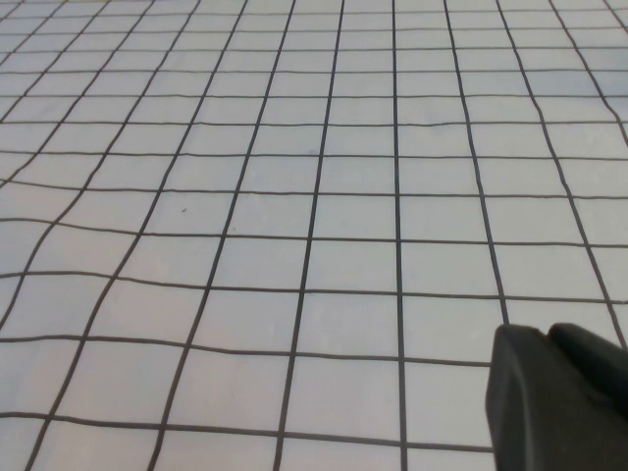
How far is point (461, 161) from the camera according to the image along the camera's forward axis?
401mm

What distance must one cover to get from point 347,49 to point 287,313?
315 mm

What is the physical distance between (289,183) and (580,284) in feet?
0.618

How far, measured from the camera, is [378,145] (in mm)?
423

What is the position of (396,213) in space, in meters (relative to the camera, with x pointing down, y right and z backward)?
(-0.017, 0.049, -0.366)

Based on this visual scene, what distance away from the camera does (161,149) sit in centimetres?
44.5

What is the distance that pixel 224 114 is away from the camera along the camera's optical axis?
476 millimetres

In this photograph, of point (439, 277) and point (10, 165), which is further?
point (10, 165)

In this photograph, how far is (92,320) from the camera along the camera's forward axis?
1.060 ft

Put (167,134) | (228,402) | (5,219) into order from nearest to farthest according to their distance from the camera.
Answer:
(228,402), (5,219), (167,134)

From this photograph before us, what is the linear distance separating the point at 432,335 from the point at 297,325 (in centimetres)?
6.7

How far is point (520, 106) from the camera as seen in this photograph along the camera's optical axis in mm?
445

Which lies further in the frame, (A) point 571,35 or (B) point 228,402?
(A) point 571,35

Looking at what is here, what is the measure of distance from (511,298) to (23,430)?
0.243 metres

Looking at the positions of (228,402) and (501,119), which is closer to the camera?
(228,402)

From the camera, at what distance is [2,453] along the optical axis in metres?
0.268

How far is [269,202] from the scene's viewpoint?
386 mm

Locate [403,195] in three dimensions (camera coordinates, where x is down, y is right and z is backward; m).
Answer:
(-0.029, 0.056, -0.379)

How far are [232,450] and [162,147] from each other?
0.260 m

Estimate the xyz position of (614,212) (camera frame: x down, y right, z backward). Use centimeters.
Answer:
(-1.7, 17.1, -34.6)

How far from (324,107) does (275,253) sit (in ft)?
0.551

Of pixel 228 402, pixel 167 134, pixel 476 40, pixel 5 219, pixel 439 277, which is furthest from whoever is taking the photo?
pixel 476 40

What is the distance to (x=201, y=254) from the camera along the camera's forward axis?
354 mm
